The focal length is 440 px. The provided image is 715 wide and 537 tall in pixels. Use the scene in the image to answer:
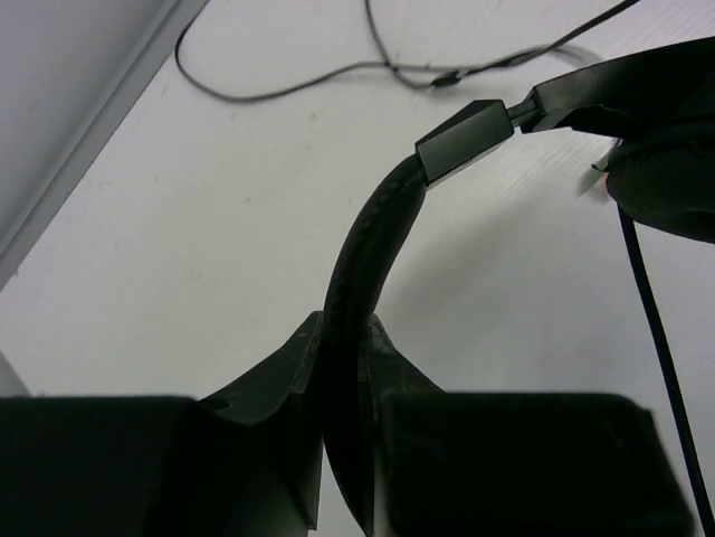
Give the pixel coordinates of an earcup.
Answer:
[670,190]

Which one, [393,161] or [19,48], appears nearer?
[393,161]

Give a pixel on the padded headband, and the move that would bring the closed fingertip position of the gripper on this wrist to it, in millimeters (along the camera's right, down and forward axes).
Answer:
[368,241], offset (8, -26, -29)

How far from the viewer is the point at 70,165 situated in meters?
0.492

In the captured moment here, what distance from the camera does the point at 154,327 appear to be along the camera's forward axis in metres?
0.461

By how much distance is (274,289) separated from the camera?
1.361 ft

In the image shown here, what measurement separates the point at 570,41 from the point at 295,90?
228 mm

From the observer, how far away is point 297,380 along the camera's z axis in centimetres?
8.9

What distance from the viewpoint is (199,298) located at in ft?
1.446

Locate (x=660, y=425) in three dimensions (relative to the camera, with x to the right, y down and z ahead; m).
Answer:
(0.227, 0.114, 0.326)

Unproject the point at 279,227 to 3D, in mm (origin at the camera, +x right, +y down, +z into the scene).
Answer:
(-75, -44, 408)

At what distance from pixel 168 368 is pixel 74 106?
308 mm

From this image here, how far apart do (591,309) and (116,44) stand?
20.85 inches

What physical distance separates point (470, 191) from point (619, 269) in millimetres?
126

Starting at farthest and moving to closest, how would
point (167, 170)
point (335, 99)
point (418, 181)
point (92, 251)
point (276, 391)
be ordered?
point (92, 251), point (167, 170), point (335, 99), point (418, 181), point (276, 391)

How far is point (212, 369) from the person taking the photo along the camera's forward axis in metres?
0.442

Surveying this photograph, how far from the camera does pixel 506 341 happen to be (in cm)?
35.5

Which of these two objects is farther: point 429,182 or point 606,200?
point 606,200

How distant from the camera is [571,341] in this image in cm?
34.1
